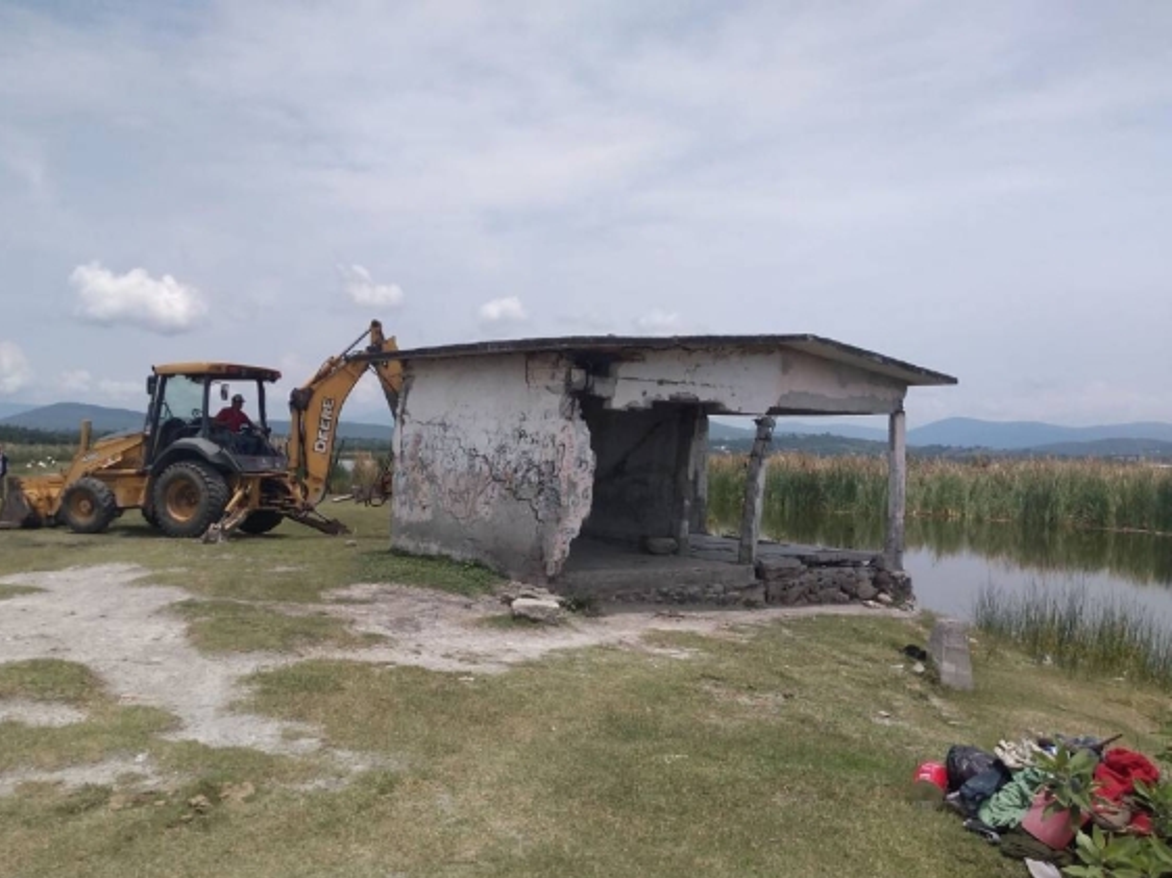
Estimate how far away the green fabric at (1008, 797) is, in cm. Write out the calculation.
Opposite edges: (1042, 772), (988, 828)
True size ≈ 37.4 cm
Size in the image = √((1042 - 988)² + (828 - 772)²) = 78 px
Focal length ≈ 1000 px
Depth = focal length × true size / size in the image = 1000 × 37.4 / 78 = 479.5 cm
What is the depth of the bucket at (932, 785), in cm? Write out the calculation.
Opposite edges: (934, 761), (934, 805)
True size ≈ 23.1 cm
Size in the image = 805 - 761 = 44 px
Depth = focal length × true size / size in the image = 1000 × 23.1 / 44 = 525.0 cm
